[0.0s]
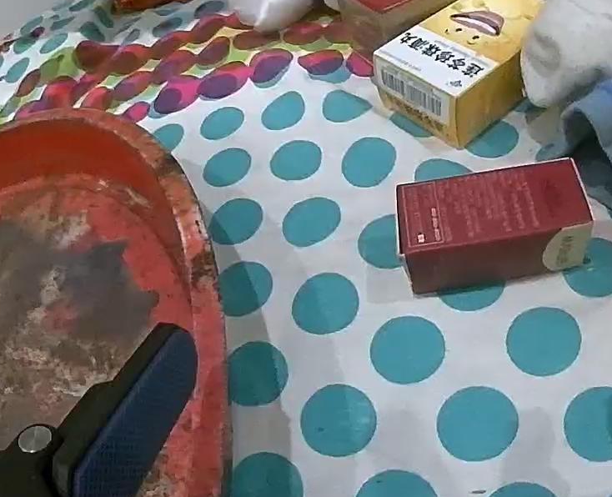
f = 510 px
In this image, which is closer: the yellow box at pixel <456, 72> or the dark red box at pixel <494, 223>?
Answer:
The dark red box is the nearer one.
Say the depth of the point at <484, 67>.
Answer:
7.5 in, roughly.
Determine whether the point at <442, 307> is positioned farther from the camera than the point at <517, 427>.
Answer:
Yes.
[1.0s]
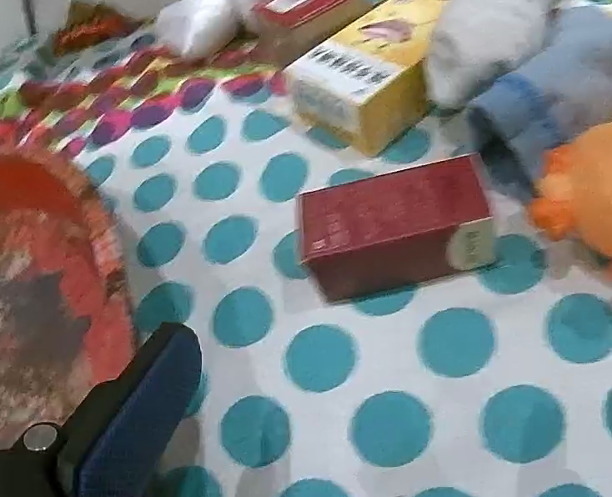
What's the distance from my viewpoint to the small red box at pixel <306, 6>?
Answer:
Its depth is about 9.0 in.
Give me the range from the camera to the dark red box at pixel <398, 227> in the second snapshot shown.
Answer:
The depth is 6.1 in.
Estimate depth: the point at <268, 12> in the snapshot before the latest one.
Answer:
About 11.1 in from the camera.
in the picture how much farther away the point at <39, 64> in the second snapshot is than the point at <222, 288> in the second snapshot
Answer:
The gap is 6.7 in.
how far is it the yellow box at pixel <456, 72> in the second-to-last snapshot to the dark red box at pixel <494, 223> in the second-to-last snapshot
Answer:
Best guess: 3.0 in.
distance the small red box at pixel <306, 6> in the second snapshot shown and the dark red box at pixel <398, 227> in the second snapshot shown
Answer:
Approximately 5.4 in.
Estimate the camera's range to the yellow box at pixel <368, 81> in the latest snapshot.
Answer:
Approximately 7.9 in.
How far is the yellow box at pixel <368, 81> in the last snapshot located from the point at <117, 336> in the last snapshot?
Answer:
Looks like 5.4 in.
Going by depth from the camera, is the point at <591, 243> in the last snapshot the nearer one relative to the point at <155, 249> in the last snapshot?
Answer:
Yes.
